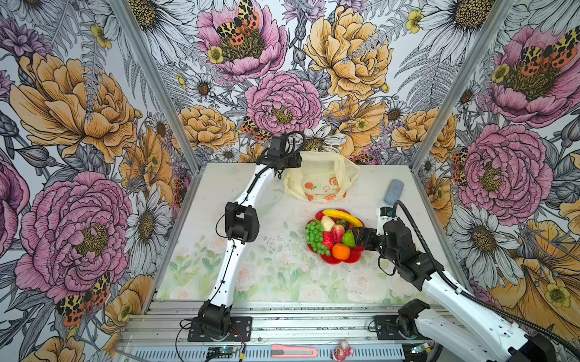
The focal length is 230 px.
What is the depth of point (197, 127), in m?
1.09
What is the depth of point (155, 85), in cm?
89.6
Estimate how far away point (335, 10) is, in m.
0.76
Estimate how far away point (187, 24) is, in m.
0.78
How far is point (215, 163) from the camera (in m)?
1.26
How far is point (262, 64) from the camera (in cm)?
87.9
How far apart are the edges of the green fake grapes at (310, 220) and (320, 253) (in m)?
0.13
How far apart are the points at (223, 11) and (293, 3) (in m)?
0.23
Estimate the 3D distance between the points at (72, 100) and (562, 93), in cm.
123.9
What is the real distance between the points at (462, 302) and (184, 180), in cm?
117.5
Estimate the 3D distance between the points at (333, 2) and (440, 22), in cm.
37.2
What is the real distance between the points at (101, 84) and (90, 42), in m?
0.11
